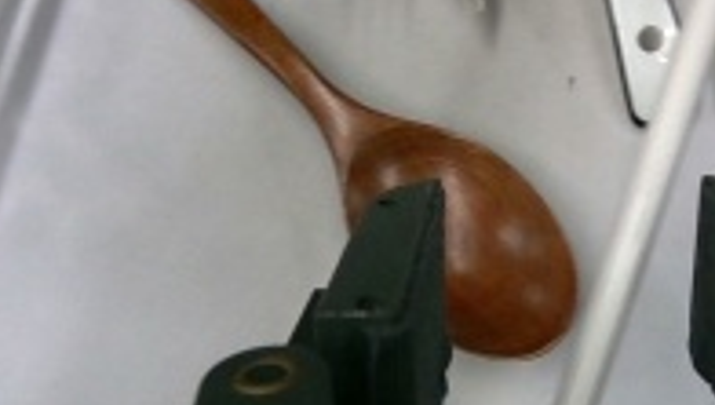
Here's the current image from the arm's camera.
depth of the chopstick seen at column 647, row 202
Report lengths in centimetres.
Estimated at 9.5 cm.
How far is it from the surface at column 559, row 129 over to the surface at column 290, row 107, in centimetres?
Around 7.0 cm, point to point.
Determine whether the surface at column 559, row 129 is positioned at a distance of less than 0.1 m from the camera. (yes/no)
No.
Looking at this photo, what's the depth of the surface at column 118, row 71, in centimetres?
Roughly 22.7 cm.
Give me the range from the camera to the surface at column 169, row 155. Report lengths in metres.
Roughly 0.217 m.
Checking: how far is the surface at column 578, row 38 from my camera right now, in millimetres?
Estimated at 195 mm.
